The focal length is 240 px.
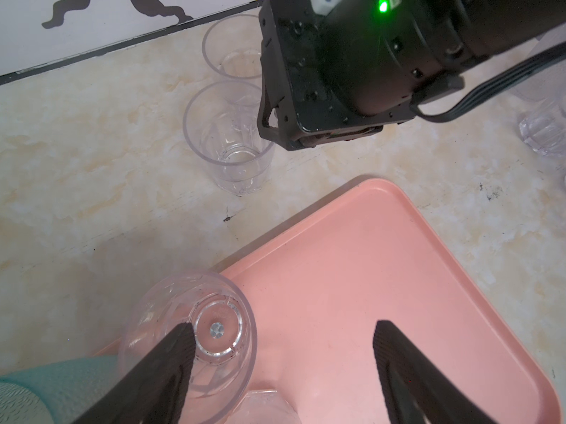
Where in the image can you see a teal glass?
[12, 392]

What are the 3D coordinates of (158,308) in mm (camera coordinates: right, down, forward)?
(-88, 64, 171)

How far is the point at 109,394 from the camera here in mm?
63

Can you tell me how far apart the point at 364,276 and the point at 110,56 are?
0.44 meters

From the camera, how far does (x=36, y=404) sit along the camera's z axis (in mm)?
118

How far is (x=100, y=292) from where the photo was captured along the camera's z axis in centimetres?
24.1

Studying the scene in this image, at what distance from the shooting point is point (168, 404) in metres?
0.08

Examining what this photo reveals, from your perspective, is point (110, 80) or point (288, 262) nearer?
point (288, 262)

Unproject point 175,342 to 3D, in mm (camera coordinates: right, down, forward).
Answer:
(-37, 42, 84)

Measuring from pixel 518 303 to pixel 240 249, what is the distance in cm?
30.1

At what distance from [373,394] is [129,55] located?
1.610 feet

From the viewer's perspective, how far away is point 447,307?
0.25 meters

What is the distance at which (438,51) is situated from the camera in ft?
0.28

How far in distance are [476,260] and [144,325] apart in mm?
328

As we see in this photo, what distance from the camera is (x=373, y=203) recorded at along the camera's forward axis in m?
0.28

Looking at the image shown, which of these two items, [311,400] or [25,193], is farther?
[25,193]

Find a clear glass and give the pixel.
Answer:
[218,334]

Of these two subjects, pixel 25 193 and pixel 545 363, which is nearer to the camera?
pixel 545 363

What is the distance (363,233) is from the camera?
0.880 ft
